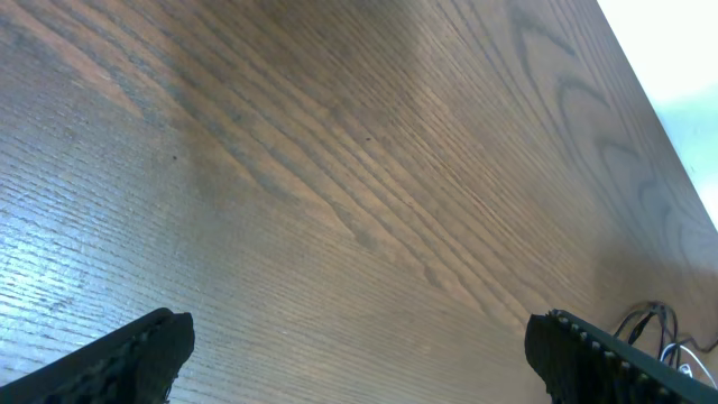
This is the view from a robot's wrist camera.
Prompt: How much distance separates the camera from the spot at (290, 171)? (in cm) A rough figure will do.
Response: 25 centimeters.

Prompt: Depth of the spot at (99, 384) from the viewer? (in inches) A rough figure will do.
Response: Approximately 3 inches.

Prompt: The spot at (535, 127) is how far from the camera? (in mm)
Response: Looks like 369 millimeters.

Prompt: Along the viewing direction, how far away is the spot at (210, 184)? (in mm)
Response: 223 millimeters.

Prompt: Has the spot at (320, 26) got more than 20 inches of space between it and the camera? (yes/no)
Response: no

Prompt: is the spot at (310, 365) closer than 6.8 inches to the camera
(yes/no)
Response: no

